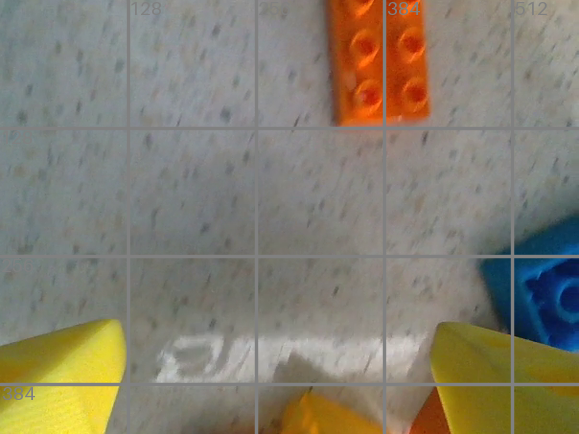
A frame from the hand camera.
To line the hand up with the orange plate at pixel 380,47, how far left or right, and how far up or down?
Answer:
right: 3.3 cm, then up: 6.3 cm
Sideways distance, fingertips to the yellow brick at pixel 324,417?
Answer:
right: 1.6 cm
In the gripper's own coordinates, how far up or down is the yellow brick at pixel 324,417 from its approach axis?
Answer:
down: 4.9 cm
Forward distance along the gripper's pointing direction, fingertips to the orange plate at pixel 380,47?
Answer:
~6.6 cm
